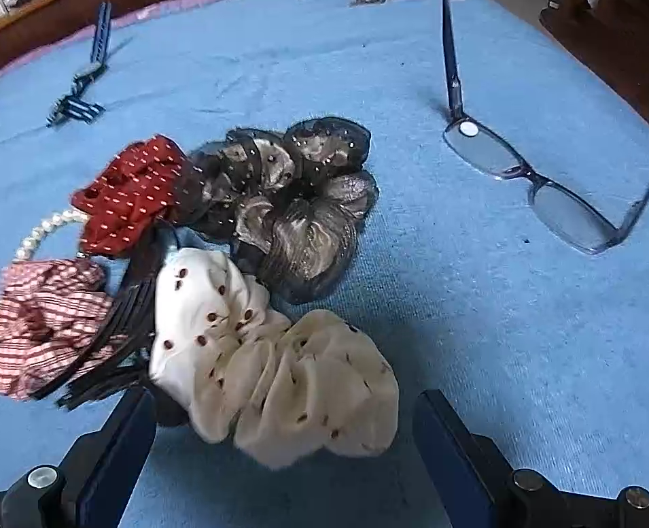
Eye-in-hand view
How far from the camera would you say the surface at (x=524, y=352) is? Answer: 16.7 centimetres.
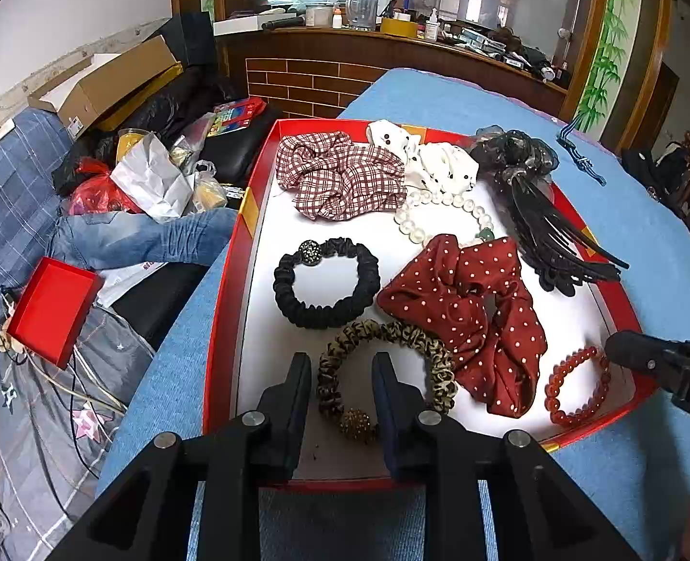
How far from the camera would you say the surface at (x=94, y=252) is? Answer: 51.5 centimetres.
